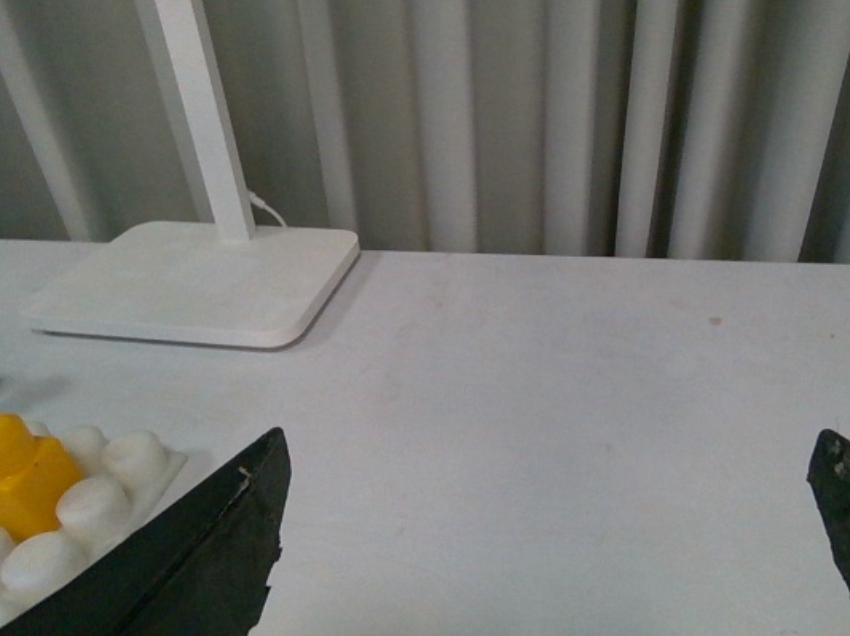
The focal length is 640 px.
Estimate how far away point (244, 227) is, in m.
0.512
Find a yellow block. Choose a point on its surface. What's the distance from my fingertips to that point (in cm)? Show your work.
Where the fingertips would meet: pixel (535, 445), depth ≈ 10.0 cm
Yellow block: pixel (26, 471), depth ≈ 26.0 cm
Forward = object depth − fingertip depth = 26.0 − 10.0 = 16.0 cm
Right of the fingertips ≈ -19.8 cm
Down from the fingertips ≈ 4.7 cm
Distance = √(forward² + right² + down²) = √(16.0² + (-19.8)² + 4.7²) = 25.9 cm
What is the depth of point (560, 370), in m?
0.402
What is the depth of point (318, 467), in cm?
33.2
